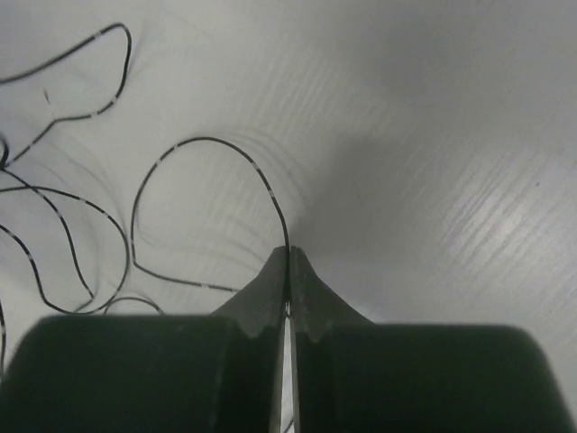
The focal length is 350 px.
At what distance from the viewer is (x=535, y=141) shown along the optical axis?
12.5cm

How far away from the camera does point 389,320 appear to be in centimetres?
15.7

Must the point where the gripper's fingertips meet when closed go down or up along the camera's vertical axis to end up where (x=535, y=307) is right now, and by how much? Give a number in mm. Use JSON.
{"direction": "down", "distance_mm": 19}

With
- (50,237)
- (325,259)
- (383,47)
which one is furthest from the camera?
(50,237)

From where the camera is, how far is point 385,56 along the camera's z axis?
13.2 centimetres

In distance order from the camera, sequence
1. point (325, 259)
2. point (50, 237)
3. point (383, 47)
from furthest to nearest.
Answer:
point (50, 237) > point (325, 259) > point (383, 47)

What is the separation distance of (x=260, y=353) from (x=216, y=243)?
13.4 cm

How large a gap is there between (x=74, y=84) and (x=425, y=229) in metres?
0.18

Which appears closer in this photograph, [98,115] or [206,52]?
[206,52]

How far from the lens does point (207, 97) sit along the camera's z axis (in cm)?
15.6

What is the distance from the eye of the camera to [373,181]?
144mm

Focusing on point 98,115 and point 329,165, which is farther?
point 98,115

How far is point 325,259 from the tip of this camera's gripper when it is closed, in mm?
19

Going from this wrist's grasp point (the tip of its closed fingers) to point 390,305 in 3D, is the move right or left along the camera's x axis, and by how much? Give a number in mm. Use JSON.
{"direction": "right", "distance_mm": 46}

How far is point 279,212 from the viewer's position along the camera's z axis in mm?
159

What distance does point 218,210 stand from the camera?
0.17 metres

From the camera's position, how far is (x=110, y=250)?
0.19 meters

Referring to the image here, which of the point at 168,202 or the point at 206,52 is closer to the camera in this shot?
the point at 206,52

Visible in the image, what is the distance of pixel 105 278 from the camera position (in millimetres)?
198

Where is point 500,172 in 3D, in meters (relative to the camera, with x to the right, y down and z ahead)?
(0.079, -0.017, 0.130)

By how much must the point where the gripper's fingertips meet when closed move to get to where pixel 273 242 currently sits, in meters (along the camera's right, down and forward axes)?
(-0.007, -0.006, 0.014)

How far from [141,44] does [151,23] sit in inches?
0.41

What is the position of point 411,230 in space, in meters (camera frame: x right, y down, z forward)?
(0.050, 0.005, 0.145)

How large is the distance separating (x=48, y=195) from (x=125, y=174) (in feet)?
0.19

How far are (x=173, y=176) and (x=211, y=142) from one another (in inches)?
1.07

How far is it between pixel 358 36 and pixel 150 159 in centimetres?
11.0

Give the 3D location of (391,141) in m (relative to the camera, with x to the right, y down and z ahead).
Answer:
(0.040, -0.030, 0.139)
